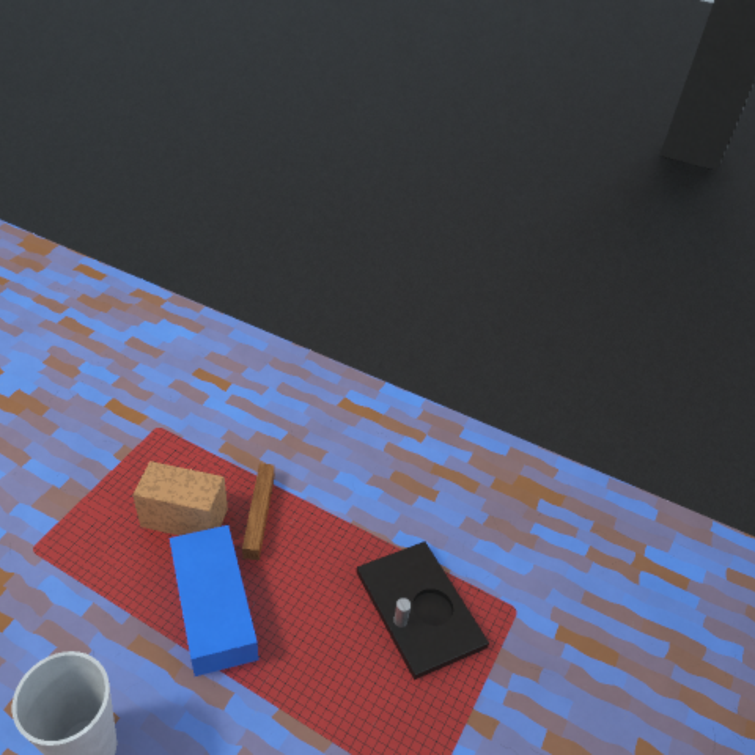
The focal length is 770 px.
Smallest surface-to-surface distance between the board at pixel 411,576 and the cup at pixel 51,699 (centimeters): 25.2 cm
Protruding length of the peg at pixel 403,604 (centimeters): 3.0 cm
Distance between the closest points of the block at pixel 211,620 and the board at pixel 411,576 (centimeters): 11.4 cm
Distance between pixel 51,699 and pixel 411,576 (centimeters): 34.0 cm
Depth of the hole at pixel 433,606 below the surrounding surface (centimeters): 0.8 cm
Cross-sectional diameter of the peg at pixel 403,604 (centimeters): 1.3 cm
